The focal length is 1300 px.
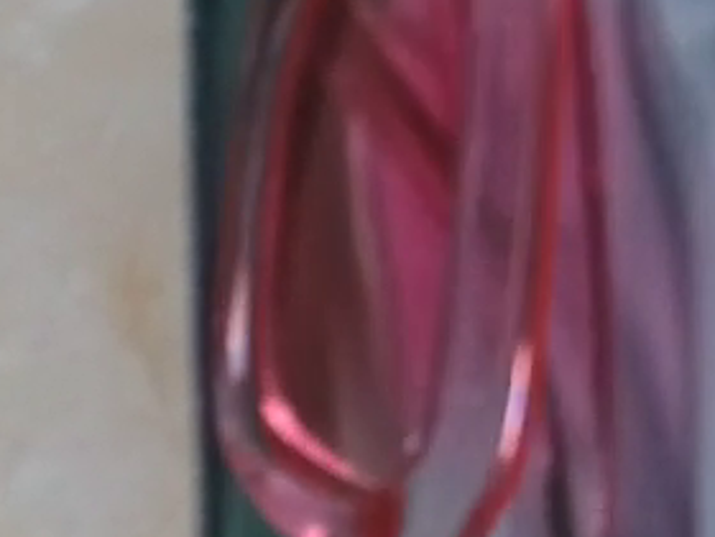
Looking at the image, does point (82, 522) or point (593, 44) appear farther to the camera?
point (82, 522)

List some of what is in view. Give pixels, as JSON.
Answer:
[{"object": "pink sunglasses", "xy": [409, 410]}]

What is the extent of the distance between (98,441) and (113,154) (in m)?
0.033

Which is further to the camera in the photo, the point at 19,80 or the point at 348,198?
the point at 19,80

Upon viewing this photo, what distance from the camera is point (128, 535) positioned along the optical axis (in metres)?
0.146

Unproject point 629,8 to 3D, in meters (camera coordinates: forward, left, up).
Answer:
(0.120, -0.025, 0.024)

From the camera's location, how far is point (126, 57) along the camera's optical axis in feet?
0.489

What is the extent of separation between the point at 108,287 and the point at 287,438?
40mm

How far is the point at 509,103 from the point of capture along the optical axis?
0.380 ft

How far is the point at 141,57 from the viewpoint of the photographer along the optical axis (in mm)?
149

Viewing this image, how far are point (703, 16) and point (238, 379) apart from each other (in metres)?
0.055

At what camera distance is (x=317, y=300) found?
12.0 cm

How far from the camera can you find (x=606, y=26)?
11.9 centimetres

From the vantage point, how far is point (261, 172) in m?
0.125

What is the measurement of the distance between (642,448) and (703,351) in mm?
10

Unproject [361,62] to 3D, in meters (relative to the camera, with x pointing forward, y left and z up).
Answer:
(0.121, 0.000, 0.019)

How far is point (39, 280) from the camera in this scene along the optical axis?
0.150 meters

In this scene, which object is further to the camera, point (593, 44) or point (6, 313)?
point (6, 313)
